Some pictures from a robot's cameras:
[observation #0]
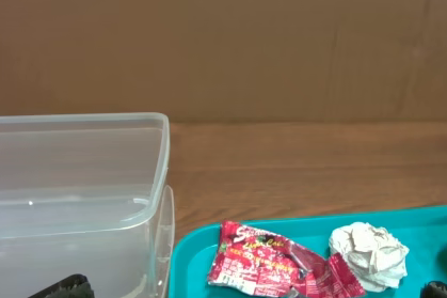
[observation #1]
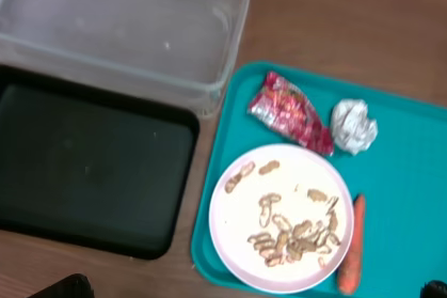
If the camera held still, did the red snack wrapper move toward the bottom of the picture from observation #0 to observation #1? No.
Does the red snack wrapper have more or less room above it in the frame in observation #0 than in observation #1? More.
